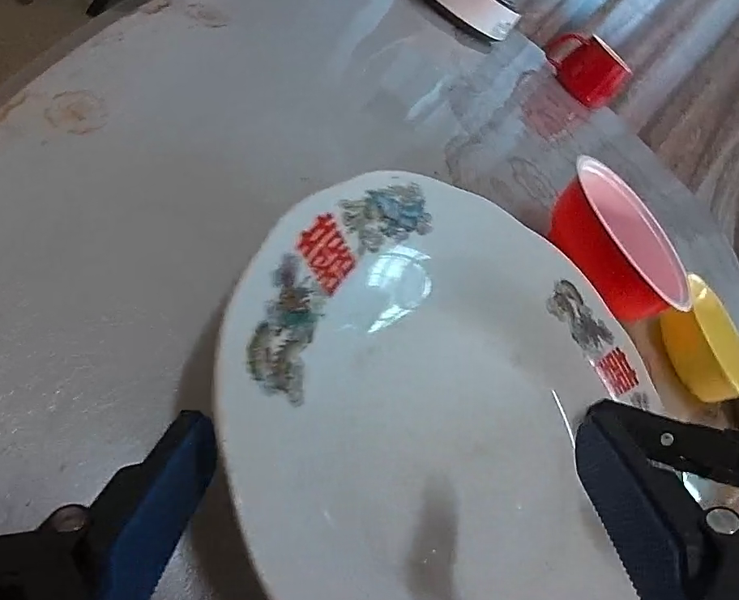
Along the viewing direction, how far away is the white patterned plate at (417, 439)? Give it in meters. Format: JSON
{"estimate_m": 0.170}
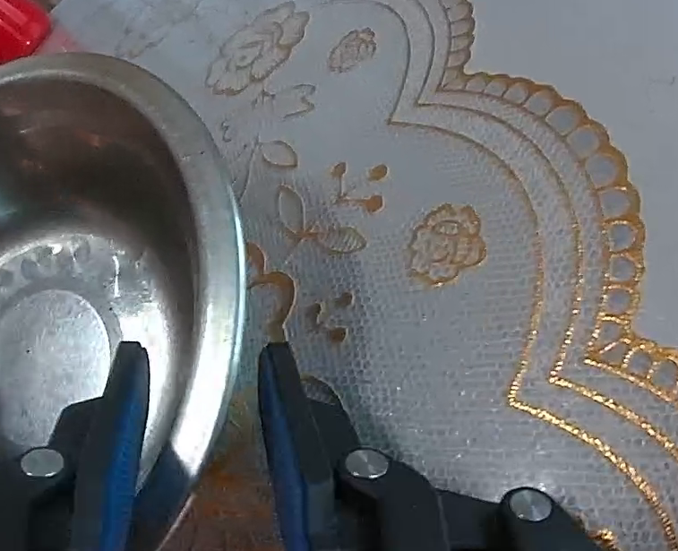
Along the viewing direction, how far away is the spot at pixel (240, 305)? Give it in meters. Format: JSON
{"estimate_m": 0.104}
